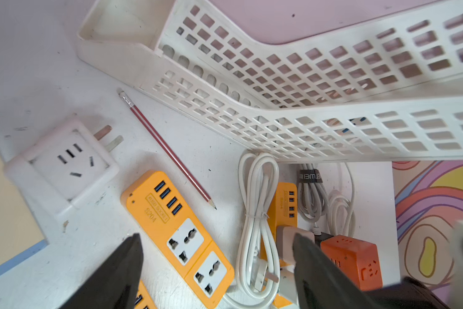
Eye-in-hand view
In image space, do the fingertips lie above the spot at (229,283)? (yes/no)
yes

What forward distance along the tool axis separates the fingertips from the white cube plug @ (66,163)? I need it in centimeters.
7.1 centimeters

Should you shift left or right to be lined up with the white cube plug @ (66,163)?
left

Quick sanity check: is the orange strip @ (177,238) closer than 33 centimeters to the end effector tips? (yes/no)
yes

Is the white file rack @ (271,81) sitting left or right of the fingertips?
right

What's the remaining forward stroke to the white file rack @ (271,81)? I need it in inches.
9.3 inches

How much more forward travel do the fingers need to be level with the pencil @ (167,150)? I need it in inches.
6.3 inches

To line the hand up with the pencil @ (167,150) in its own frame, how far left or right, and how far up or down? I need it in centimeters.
left 5.9 centimeters; down 5.1 centimeters

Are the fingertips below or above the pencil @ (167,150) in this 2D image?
below

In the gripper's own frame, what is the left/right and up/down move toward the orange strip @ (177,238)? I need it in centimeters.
left 4.1 centimeters; down 11.2 centimeters

